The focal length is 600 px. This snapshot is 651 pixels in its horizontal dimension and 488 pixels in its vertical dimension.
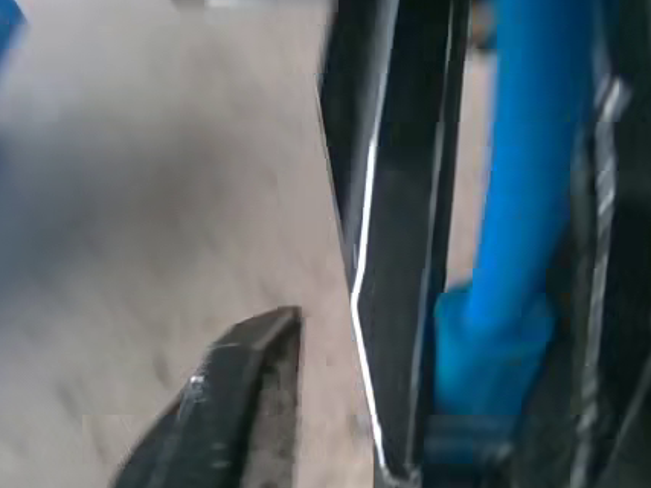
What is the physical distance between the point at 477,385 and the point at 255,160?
127 mm

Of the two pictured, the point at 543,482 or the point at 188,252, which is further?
the point at 188,252

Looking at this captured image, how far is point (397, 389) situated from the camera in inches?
2.46

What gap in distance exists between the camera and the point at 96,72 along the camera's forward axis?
0.22 m

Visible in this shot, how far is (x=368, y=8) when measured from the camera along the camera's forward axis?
0.06m

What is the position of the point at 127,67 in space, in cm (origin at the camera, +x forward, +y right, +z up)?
(21.8, -6.8, 6.0)

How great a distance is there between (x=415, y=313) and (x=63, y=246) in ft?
0.41

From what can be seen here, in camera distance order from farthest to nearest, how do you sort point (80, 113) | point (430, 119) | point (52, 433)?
point (80, 113)
point (52, 433)
point (430, 119)

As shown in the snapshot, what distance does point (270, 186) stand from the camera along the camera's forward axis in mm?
169

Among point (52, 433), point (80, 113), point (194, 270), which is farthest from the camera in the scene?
point (80, 113)

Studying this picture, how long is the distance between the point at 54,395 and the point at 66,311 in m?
0.02

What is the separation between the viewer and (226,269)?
0.15 m

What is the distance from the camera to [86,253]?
15.8 cm

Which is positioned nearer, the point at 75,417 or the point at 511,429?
the point at 511,429

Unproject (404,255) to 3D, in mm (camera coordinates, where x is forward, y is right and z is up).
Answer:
(60, 8, -1)

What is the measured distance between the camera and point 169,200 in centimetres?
16.9

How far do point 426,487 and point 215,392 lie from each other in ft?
0.09

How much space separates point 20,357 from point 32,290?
0.065 ft

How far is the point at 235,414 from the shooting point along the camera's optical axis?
0.07m

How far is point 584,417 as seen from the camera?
5.7 cm

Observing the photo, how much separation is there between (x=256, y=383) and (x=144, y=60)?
175mm

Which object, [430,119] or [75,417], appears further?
[75,417]

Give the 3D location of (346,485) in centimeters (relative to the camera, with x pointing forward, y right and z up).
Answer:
(10.7, 0.4, -4.4)
